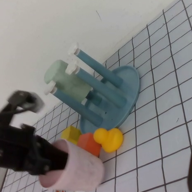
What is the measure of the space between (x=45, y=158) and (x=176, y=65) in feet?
0.83

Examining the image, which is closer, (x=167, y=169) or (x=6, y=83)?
(x=167, y=169)

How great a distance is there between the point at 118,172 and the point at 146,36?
0.30m

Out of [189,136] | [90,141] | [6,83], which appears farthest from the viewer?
[6,83]

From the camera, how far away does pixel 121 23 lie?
0.57 m

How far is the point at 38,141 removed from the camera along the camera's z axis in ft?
1.18

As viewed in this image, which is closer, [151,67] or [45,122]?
[151,67]

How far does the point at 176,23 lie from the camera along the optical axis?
473mm

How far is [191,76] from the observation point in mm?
372

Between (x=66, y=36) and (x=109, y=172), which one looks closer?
(x=109, y=172)

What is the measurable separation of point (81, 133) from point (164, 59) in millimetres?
231

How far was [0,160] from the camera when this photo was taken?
0.33 m

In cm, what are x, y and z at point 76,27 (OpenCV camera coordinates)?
(-4.6, -15.9, 58.3)

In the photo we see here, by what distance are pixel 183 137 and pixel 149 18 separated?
0.32 metres

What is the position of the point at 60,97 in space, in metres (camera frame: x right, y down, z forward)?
(-0.063, 0.003, 0.451)

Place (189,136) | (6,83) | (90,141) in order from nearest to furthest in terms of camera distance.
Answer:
(189,136)
(90,141)
(6,83)

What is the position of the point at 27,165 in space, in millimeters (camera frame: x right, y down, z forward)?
(-93, 94, 342)

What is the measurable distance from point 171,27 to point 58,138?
0.37 meters

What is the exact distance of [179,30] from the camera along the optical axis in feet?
1.50

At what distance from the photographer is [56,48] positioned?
24.66 inches

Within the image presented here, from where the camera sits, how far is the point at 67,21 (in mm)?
574

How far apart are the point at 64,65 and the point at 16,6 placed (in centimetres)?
20.1

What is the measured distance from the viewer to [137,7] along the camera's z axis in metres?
0.54
